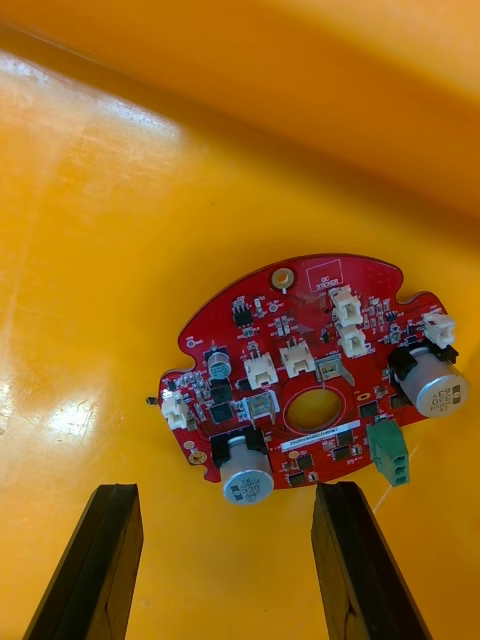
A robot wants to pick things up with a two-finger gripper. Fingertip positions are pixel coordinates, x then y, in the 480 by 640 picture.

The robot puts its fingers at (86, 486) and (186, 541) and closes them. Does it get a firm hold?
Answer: No

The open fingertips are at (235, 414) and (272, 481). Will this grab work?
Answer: Yes

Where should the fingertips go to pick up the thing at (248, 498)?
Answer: [[181, 467], [300, 445]]

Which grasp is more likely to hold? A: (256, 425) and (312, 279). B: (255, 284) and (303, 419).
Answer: B

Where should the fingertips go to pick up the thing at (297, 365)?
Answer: [[267, 319], [284, 395]]

